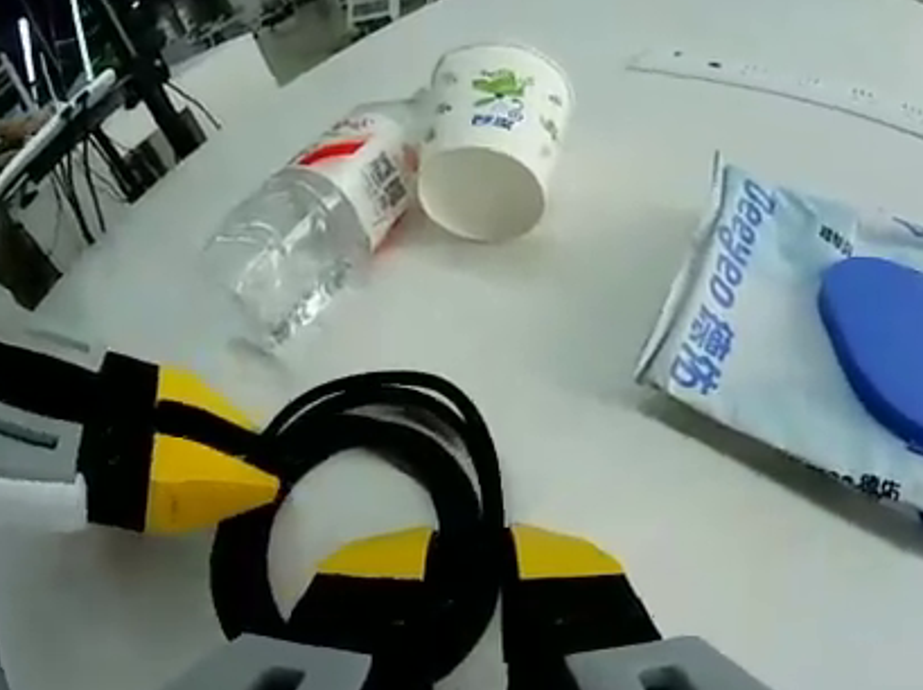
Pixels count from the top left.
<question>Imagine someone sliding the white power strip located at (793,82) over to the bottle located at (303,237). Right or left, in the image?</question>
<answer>left</answer>
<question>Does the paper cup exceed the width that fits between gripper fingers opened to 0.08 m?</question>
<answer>no</answer>
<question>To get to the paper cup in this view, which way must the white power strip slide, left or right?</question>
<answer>left</answer>
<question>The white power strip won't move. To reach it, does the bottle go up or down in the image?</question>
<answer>up</answer>
